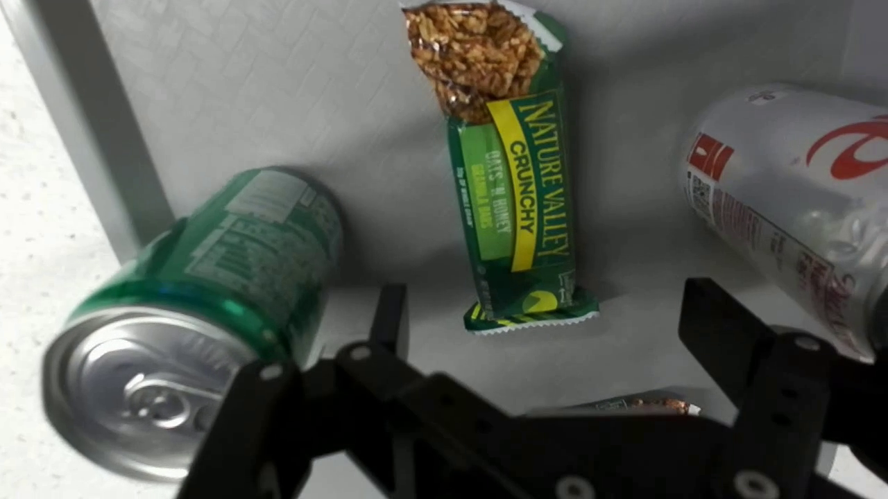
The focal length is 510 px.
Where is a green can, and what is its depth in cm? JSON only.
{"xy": [211, 305], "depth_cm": 11.5}
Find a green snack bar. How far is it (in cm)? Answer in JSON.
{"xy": [488, 44], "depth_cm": 17.2}
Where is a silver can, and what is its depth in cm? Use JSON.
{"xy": [784, 153], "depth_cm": 14.3}
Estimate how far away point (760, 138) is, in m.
0.15
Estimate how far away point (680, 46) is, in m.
0.18
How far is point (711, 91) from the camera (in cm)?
19.1
